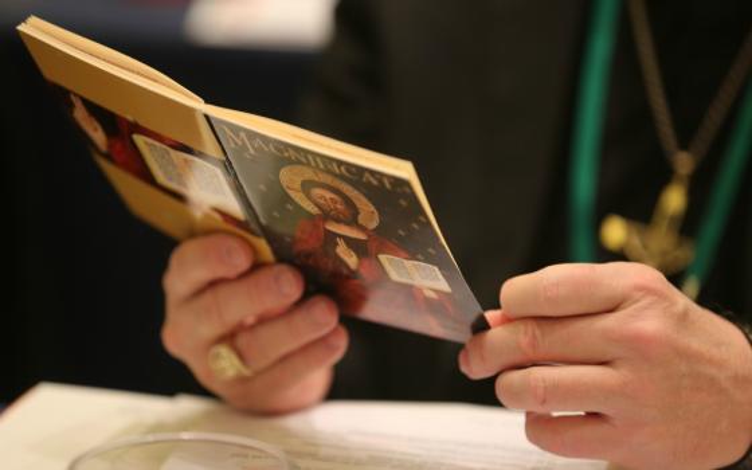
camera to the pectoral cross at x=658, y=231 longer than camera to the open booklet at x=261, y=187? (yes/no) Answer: Yes
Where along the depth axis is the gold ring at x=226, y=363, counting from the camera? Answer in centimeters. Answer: 70.5 cm or so.
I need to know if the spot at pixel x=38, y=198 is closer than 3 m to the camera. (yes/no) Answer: Yes
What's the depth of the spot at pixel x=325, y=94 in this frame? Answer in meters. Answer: It's roughly 0.982 m from the lens.
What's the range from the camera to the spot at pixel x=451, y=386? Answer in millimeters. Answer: Its depth is about 903 mm.
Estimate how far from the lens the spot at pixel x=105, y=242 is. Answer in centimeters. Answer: The depth is 122.1 cm.
